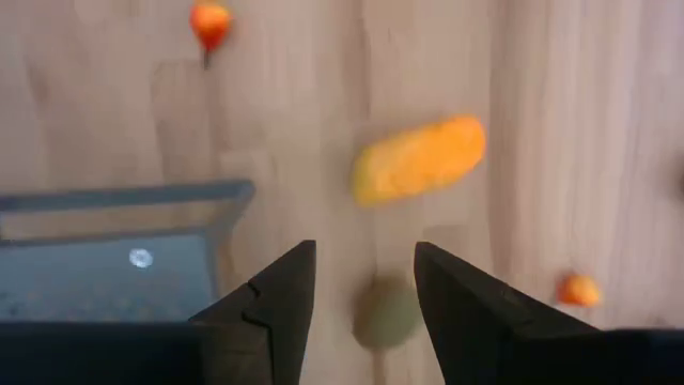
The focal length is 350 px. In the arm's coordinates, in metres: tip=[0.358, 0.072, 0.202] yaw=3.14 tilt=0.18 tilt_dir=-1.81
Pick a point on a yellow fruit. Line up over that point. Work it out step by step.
Yellow fruit: at (419, 160)
Going straight down, the gripper lands at: (342, 171)
Gap right in the image: about 0.060 m
Gap up in the image: about 0.014 m
Image right, in the arm's axes = (cos(yaw), sin(yaw)) = (cos(3.14), sin(3.14)) = (-1.000, 0.002)
Image up, in the arm's axes = (-sin(yaw), cos(yaw)) = (-0.002, -1.000)
Move = gap right * image right + gap up * image up = 0.060 * (-1.000, 0.002) + 0.014 * (-0.002, -1.000) = (-0.060, -0.014) m
Goal = tip + move = (0.358, 0.072) + (-0.060, -0.014) = (0.298, 0.058) m
Distance to move = sqrt((-0.060)^2 + (-0.014)^2) = 0.062 m
Lined up before moving (within 0.02 m)? 0.062 >= 0.02, so no
